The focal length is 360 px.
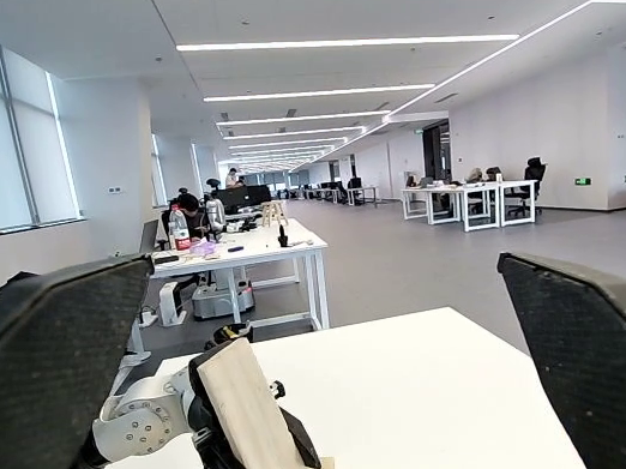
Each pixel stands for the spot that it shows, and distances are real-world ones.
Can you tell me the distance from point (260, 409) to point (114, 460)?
17.3 centimetres

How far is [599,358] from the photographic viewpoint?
61mm

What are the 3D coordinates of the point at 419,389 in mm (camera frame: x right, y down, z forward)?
(178, 260, 603)

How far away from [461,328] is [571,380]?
0.813m

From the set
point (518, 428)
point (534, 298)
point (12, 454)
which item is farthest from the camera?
point (518, 428)

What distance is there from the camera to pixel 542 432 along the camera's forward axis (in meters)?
0.469

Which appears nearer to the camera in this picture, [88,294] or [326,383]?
[88,294]

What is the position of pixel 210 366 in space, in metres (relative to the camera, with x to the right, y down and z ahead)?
(-0.071, 0.092, 0.253)

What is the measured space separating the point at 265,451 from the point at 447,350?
558mm

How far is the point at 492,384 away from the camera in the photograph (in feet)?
1.935

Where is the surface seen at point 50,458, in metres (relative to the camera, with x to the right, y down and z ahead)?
(-0.044, 0.038, 0.061)

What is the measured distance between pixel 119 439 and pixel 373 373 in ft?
1.480

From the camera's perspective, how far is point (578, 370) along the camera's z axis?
6.6 cm

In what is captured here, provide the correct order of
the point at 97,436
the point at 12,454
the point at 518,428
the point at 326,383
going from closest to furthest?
the point at 12,454 → the point at 97,436 → the point at 518,428 → the point at 326,383

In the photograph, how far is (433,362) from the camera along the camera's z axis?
0.678m

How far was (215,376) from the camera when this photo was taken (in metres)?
0.252

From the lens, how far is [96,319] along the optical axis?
0.245ft

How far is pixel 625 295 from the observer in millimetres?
60

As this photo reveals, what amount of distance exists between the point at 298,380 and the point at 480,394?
0.314 m

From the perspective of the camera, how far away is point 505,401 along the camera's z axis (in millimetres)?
544

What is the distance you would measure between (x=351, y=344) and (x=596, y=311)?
774 mm

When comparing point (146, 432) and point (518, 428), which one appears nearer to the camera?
point (146, 432)

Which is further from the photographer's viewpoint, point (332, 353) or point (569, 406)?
point (332, 353)
